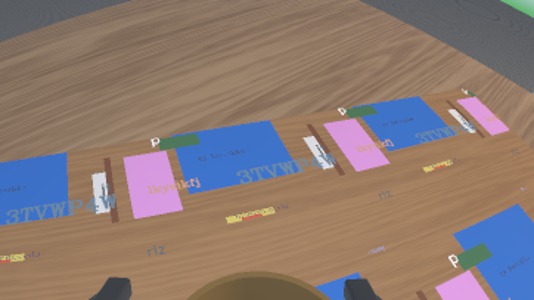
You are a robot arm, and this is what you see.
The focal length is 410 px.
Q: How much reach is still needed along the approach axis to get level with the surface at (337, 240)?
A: 149 millimetres
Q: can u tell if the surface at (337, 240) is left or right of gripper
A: right
